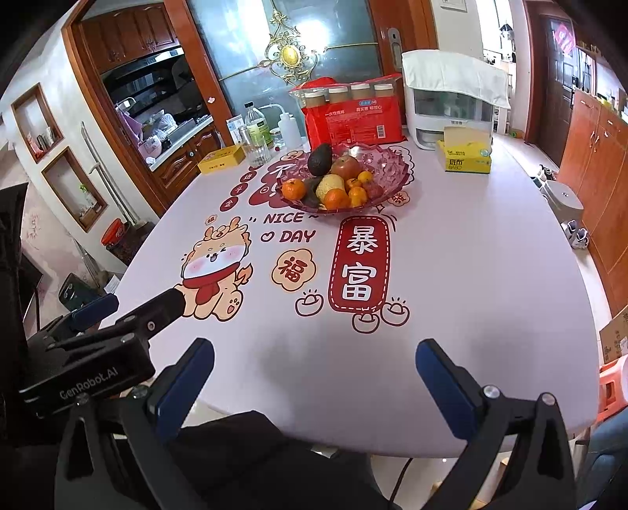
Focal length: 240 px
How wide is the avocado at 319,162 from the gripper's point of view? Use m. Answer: 0.055 m
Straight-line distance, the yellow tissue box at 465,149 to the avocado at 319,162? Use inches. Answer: 14.5 in
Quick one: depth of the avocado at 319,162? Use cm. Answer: 49.2 cm
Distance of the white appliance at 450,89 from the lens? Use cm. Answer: 38.2 cm
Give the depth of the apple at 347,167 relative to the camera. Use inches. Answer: 19.1 in
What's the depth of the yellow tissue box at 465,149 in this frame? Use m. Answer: 0.450 m
